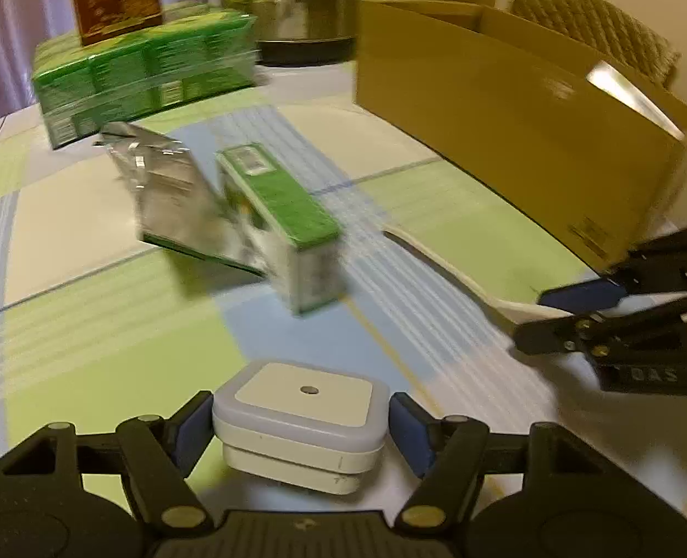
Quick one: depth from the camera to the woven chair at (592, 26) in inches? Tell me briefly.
Somewhere near 25.3 inches.
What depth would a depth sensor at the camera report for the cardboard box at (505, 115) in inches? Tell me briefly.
About 11.0 inches.
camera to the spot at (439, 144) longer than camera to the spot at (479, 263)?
yes
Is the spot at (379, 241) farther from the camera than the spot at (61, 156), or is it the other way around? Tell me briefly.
The spot at (61, 156) is further.
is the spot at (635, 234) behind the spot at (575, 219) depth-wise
no
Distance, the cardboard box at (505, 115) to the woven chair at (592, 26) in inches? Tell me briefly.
~27.8 inches
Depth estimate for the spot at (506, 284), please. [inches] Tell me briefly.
Maybe 9.9 inches.
